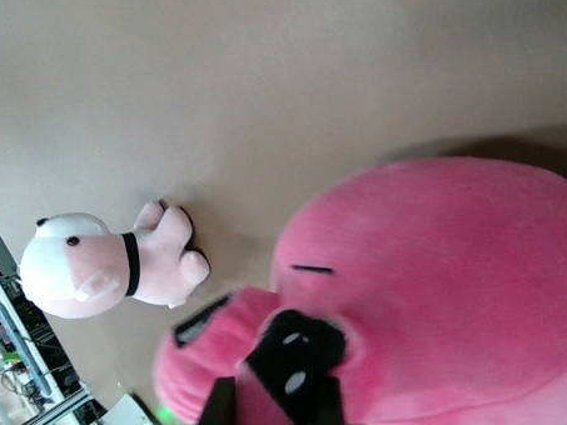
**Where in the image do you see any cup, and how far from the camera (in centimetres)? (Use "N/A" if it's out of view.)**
N/A

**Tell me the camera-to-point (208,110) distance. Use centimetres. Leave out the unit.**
44.4

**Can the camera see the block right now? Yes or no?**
No

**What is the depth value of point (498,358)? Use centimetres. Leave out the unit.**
16.2

